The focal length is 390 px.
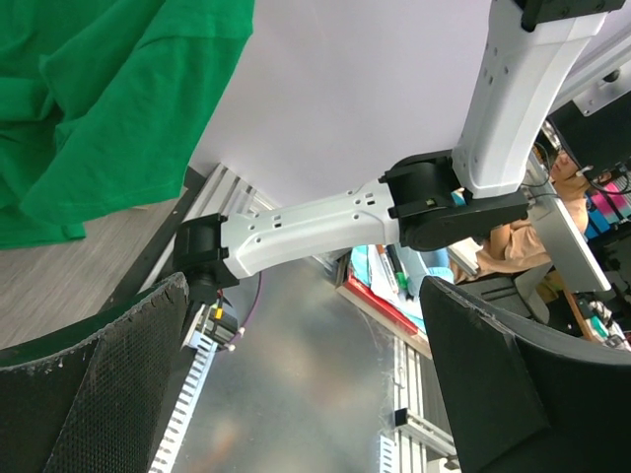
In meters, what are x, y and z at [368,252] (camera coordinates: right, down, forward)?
(0.111, 0.030, 0.829)

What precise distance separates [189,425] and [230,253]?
216 millimetres

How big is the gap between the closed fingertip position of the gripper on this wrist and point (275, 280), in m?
0.539

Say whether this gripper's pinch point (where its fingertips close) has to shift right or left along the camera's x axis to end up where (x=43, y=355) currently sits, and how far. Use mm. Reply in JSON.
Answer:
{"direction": "left", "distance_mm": 51}

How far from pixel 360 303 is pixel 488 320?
0.698 metres

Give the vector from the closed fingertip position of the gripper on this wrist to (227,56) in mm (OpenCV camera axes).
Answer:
(-52, -131, 89)

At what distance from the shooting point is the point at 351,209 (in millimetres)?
403

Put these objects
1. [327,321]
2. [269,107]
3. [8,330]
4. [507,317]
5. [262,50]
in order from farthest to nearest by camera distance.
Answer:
[327,321]
[269,107]
[262,50]
[8,330]
[507,317]

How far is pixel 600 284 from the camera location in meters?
0.732

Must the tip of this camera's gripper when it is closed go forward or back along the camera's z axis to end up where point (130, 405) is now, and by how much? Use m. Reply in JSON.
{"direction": "back", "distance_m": 0.048}

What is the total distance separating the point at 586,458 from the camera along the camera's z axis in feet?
0.221

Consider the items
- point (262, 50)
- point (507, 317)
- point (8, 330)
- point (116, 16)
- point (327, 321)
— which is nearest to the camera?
point (507, 317)

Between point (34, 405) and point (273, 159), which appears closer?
point (34, 405)

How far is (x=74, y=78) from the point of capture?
312 mm

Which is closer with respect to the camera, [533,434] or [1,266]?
[533,434]

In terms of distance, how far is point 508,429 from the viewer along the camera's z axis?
8.8 cm

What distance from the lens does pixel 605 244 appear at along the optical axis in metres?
3.451

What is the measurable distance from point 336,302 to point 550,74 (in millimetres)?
561

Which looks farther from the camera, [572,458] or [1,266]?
[1,266]

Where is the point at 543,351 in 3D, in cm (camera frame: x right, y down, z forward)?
(4.5, 2.2, 7.6)

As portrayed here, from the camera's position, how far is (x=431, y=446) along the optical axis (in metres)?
0.722

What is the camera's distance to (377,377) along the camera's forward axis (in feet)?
2.394

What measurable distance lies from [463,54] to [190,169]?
0.492m

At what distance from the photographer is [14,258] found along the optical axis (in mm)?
419

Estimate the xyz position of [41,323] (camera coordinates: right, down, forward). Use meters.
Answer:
(-0.290, 0.090, 0.404)

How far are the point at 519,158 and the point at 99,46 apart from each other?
35.4 cm

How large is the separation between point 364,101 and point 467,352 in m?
0.591
